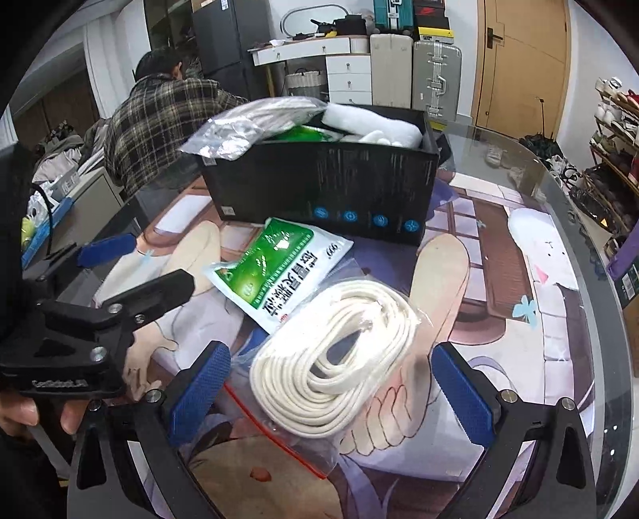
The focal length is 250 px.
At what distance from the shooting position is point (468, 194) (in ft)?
0.708

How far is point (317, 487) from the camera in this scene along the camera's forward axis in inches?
3.29

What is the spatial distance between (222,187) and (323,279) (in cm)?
11.4

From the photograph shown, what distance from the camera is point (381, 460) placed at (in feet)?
0.297

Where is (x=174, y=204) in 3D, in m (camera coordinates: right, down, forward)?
(-0.191, -0.088, 0.246)

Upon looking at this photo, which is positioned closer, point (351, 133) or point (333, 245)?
point (333, 245)

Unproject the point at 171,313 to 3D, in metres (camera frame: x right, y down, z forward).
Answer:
(-0.116, 0.027, 0.149)

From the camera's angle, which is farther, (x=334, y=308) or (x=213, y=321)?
(x=213, y=321)

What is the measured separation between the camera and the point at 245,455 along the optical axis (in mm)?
94

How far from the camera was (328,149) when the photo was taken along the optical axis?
0.132 meters

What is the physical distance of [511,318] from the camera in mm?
129

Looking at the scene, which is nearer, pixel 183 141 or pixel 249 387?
pixel 249 387

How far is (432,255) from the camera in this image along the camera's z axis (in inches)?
6.55

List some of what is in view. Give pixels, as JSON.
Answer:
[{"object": "bagged rope", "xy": [335, 355]}]

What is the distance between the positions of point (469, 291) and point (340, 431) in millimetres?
118

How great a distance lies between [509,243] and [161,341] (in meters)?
0.283

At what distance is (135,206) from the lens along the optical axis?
0.910 feet

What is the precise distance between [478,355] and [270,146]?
181mm
